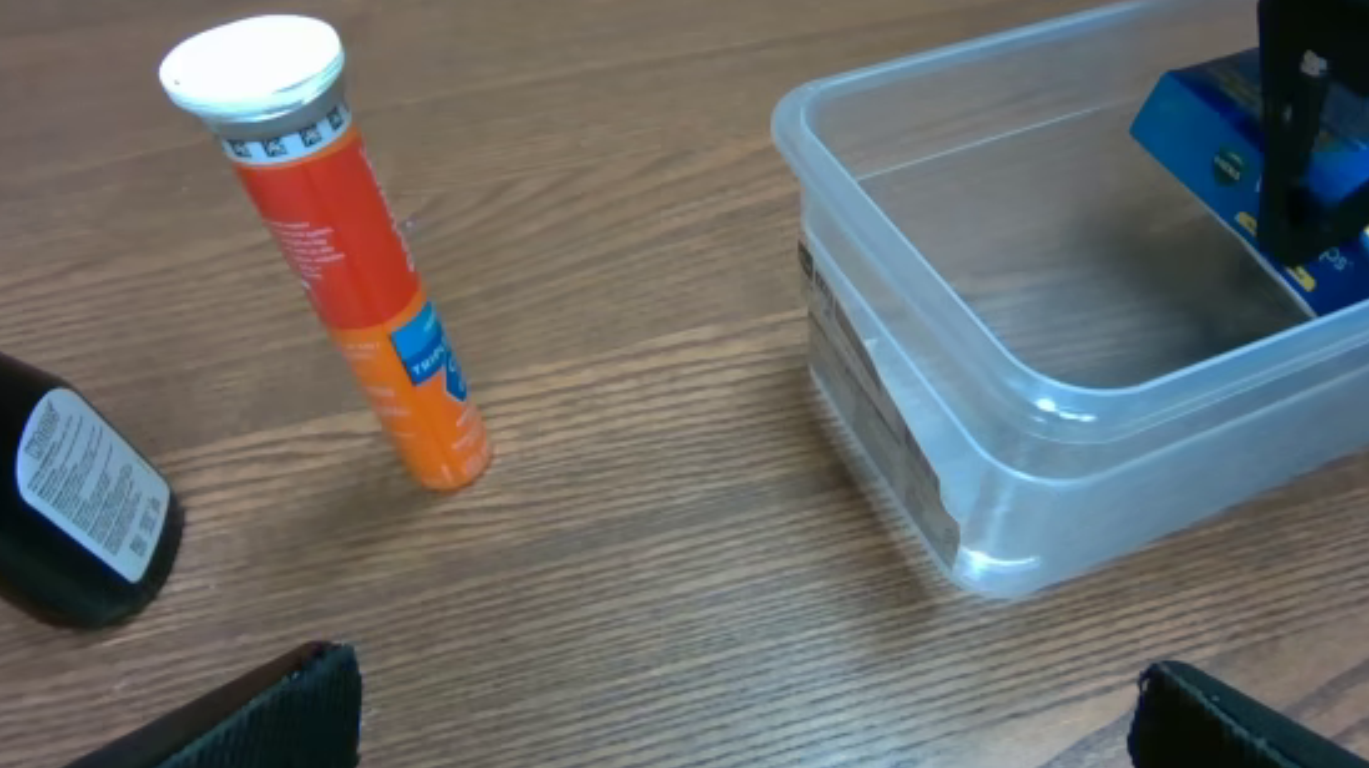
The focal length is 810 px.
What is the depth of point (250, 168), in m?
0.164
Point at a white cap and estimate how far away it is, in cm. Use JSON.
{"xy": [245, 73], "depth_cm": 15.7}
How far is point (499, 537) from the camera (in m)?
0.248
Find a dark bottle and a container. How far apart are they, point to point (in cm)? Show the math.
Dark bottle: pixel (61, 512), depth: about 20.3 cm
Container: pixel (1130, 405), depth: about 16.2 cm
Difference across the image: about 25.3 cm
Depth difference = 20.3 - 16.2 = 4.1 cm
Straight-line distance = sqrt(difference across the image^2 + depth difference^2) = sqrt(25.3^2 + 4.1^2) = 25.6 cm
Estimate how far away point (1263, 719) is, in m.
0.076
